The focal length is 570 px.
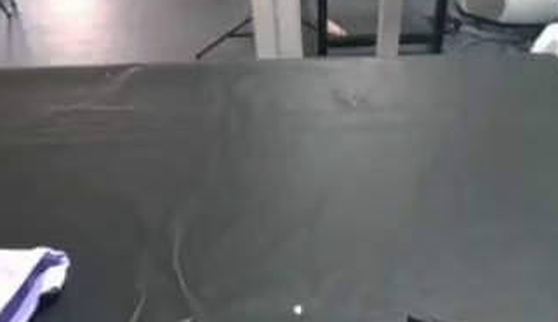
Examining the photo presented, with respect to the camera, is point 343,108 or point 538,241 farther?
point 343,108

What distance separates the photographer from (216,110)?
1.967 feet

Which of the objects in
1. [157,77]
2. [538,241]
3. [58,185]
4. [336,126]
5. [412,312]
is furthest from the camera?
[157,77]

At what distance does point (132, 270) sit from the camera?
1.350 ft

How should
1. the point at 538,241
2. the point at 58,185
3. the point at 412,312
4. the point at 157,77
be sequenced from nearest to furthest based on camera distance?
the point at 412,312 → the point at 538,241 → the point at 58,185 → the point at 157,77

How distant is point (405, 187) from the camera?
1.575 ft

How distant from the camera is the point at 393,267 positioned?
0.404 m

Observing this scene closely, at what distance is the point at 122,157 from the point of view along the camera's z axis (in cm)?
53.5

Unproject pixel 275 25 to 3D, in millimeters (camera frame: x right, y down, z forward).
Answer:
(-8, -321, 1387)

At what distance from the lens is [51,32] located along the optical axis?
2921mm

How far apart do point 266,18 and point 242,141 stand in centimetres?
89.9

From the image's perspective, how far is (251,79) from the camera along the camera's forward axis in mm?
653

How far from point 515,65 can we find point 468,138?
6.97 inches

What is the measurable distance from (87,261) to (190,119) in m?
0.211

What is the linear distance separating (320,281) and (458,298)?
0.304 ft

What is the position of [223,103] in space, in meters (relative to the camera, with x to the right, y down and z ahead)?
(-0.059, -0.060, 0.610)

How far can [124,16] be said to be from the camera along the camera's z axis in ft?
10.023

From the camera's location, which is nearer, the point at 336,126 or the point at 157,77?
the point at 336,126

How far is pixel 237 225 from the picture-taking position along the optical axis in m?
0.448

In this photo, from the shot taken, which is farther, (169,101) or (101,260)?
(169,101)

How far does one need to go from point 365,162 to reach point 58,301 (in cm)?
27.7

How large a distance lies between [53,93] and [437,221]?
17.56 inches

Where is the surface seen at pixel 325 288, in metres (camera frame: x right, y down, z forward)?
(0.032, 0.087, 0.389)
